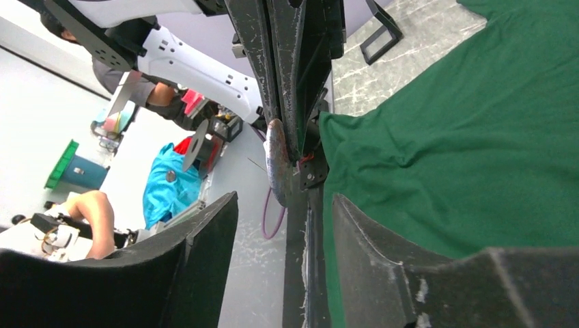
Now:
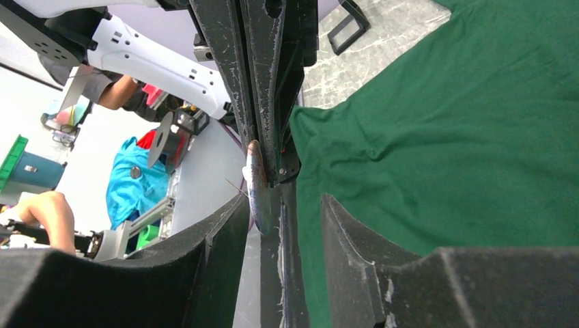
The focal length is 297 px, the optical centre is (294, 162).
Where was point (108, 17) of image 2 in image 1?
[157, 27]
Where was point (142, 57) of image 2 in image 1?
[184, 63]
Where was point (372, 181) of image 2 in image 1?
[400, 186]
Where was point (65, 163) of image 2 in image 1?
[108, 167]
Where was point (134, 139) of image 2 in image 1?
[171, 144]
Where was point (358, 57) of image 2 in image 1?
[390, 66]
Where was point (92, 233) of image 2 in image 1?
[128, 231]
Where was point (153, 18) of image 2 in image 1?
[198, 29]
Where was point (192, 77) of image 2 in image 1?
[228, 82]
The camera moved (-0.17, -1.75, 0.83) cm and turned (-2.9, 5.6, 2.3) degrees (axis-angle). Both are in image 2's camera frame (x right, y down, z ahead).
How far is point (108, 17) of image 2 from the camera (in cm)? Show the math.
Match in image 1: (157, 27)
Lens distortion: small
With the camera's turn undone = (157, 27) rotated by (2.9, -5.6, -2.3) degrees = (110, 7)
Disparity in y = 7 - 17 = -10 px
Pixels from centre = 7 - 162 = -155 px
Depth = (focal length × move down - pixels from centre × move ahead) / disparity = (297 × (-1.75) - (-155) × 0.83) / (-10) = (-519.75 - (-128.65)) / (-10) = -391.1 / (-10) = 39.1 cm
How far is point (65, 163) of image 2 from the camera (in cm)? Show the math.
Match in image 1: (108, 167)
Lens distortion: small
With the camera's turn undone = (108, 167) rotated by (2.9, -5.6, -2.3) degrees = (65, 160)
Disparity in y = 160 - 163 = -3 px, too small to triangulate
Estimated depth ≈ 228.0 cm
